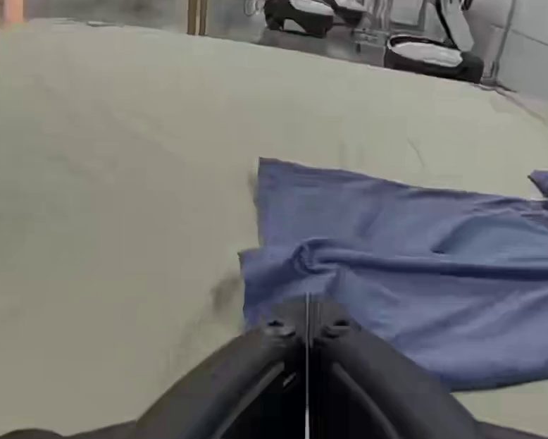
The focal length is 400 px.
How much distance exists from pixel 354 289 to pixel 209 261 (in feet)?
0.416

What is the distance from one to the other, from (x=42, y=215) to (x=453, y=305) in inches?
15.32

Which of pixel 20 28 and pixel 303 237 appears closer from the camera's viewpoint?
pixel 303 237

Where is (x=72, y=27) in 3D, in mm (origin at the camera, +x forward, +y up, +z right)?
(1003, 534, -619)

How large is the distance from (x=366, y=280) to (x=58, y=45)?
2.975 feet

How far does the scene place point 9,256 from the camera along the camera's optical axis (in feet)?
1.006

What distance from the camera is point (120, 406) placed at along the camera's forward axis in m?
0.232

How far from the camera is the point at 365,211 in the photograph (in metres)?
0.436

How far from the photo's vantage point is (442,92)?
981 millimetres

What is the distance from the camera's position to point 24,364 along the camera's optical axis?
0.235 m

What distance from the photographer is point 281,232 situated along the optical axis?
1.303ft

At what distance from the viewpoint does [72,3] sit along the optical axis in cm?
387.4

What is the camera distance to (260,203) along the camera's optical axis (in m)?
0.432

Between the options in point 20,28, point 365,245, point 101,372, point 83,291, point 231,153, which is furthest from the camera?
point 20,28

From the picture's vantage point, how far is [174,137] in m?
0.533

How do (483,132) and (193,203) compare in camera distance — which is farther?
(483,132)

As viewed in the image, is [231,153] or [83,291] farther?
[231,153]

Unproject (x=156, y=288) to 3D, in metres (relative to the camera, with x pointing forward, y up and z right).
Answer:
(0.319, -0.058, -0.094)

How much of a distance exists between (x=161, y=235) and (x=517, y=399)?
0.336 metres

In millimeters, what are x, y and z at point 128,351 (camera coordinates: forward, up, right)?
(267, -97, -101)

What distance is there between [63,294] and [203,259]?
0.406ft

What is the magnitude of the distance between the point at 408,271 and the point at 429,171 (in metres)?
0.260

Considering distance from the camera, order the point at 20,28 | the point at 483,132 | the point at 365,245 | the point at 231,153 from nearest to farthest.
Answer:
the point at 365,245 → the point at 231,153 → the point at 483,132 → the point at 20,28
